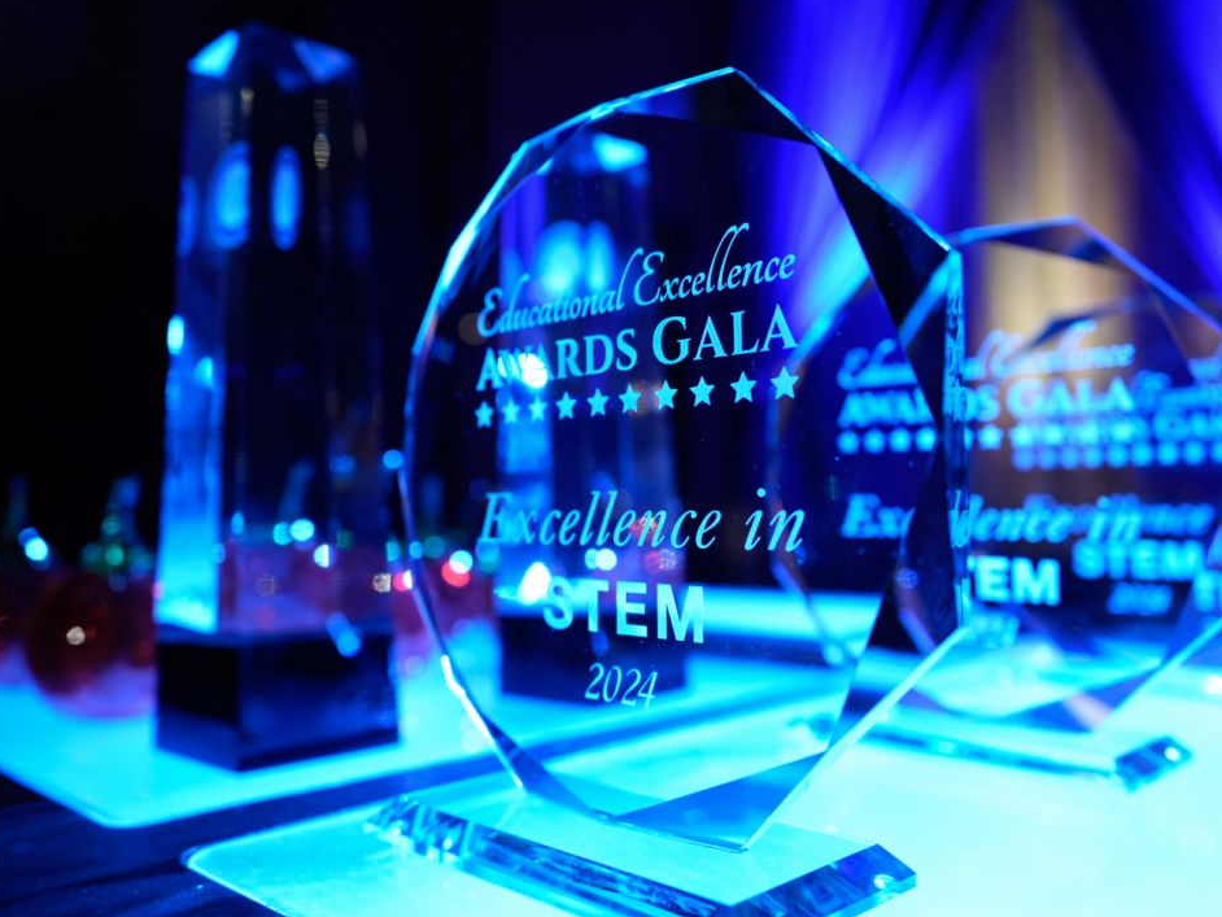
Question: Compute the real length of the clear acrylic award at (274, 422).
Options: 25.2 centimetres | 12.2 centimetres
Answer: 25.2 centimetres

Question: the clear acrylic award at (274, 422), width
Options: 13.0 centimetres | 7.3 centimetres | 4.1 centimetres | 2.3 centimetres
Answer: 7.3 centimetres

